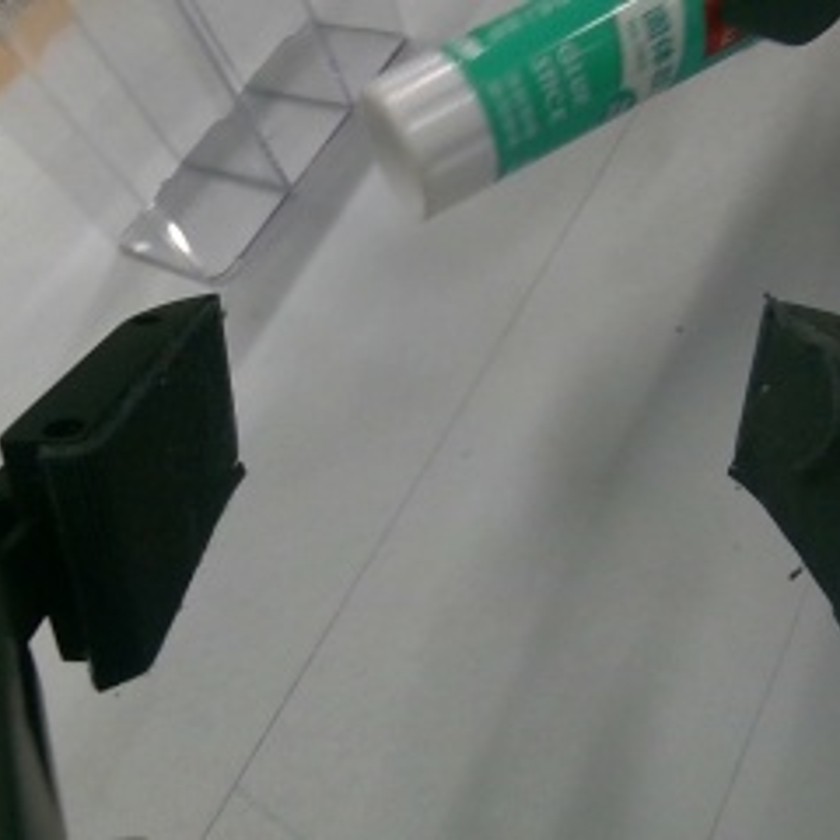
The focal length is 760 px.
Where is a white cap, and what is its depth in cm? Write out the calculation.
Pixel: (425, 117)
Edge pixels: (396, 72), (465, 198)
Size in the image = √((465 − 396)² + (198 − 72)²) = 144 px
Physical size ≈ 2.3 cm
Distance = focal length × physical size ÷ size in the image = 760 × 2.3 ÷ 144 = 12.1 cm
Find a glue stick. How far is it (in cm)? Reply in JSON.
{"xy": [495, 96], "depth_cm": 12.2}
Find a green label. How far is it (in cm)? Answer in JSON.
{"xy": [565, 61], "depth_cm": 12.4}
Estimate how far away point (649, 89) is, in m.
0.134
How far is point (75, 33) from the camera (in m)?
0.181
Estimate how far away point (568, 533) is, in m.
0.179
